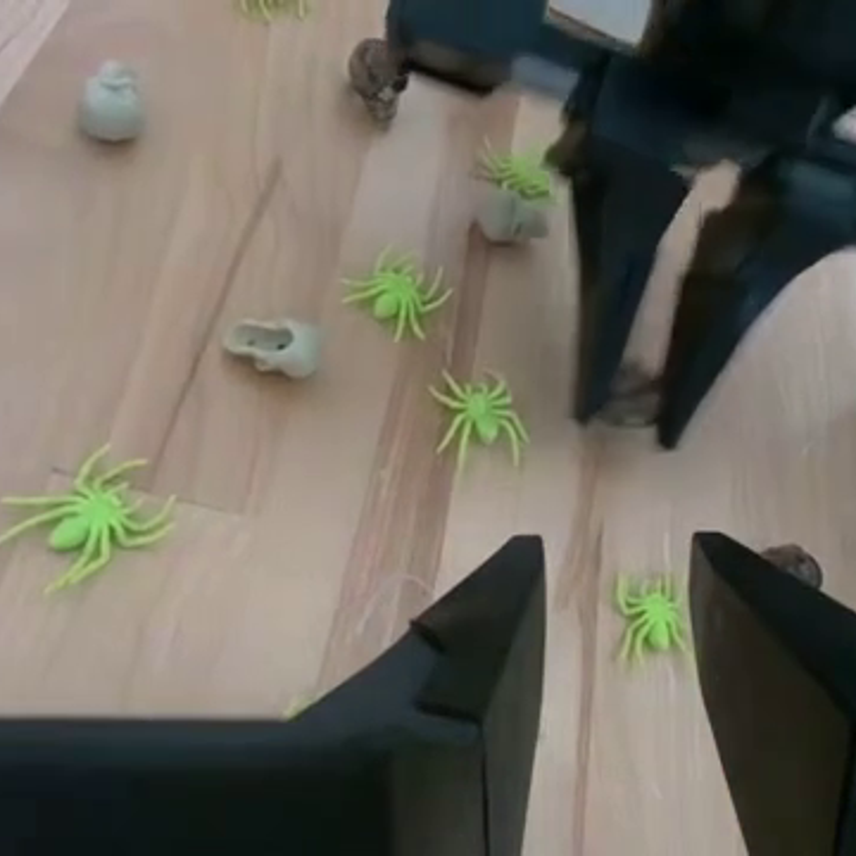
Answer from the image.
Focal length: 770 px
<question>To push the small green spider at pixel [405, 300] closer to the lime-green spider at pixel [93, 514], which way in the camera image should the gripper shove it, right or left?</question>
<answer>Left</answer>
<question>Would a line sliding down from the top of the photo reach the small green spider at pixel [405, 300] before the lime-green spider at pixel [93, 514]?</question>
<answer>Yes</answer>
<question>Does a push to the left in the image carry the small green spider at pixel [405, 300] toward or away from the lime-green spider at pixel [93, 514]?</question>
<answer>Toward</answer>
